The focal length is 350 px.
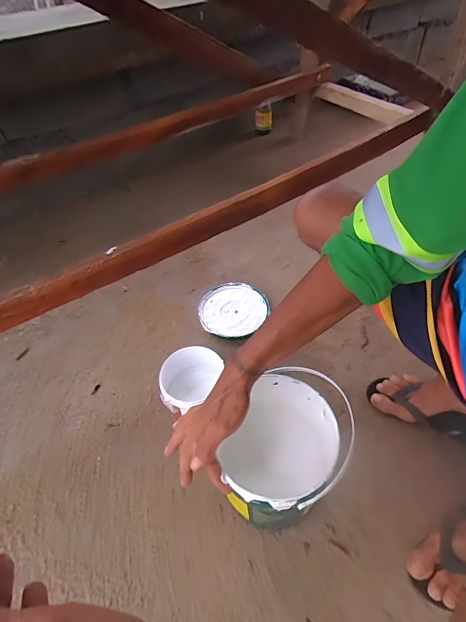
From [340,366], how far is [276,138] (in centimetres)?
112.6

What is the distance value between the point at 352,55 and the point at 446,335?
1.785 ft

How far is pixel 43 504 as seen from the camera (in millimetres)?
609

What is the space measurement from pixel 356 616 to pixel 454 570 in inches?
6.05

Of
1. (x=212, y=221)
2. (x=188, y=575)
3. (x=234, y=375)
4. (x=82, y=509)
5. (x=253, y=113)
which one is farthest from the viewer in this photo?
(x=253, y=113)

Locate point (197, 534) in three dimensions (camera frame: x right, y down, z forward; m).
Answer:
(-0.057, 0.363, 0.571)

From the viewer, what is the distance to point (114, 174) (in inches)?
43.71

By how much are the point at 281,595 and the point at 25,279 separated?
94.0 centimetres

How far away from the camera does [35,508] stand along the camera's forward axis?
0.605 meters

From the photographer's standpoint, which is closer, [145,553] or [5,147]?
[145,553]

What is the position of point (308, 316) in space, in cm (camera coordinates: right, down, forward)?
(8.5, 0.6, 39.4)

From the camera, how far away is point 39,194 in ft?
3.539

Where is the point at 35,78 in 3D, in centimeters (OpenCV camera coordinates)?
(-50.9, -59.8, 90.7)

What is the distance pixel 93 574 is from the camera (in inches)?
21.32

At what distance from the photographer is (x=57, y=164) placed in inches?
37.31

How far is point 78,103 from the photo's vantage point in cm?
104.4

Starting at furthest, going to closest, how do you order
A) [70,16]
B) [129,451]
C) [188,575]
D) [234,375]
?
[70,16] > [129,451] > [188,575] > [234,375]

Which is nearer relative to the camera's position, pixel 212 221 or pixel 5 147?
pixel 212 221

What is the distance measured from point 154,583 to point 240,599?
132 millimetres

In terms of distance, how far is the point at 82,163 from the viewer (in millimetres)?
992

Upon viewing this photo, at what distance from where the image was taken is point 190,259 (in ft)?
3.285

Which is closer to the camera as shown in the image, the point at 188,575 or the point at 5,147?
the point at 188,575

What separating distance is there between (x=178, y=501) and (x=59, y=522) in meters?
0.199
